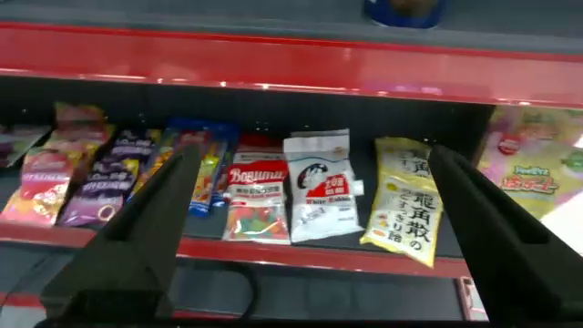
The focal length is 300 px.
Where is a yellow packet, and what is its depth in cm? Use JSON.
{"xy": [405, 215], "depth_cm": 58.2}
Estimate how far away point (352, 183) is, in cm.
60.9
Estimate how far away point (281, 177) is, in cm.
59.5
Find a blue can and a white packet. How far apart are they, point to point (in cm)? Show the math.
Blue can: at (415, 14), depth ≈ 22.3 cm
White packet: at (324, 214), depth ≈ 57.6 cm
Difference across the image ≈ 21.0 cm
Depth difference = 57.6 - 22.3 = 35.3 cm
Straight-line distance = √(difference across the image² + depth difference²) = √(21.0² + 35.3²) = 41.1 cm
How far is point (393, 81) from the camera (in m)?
0.24
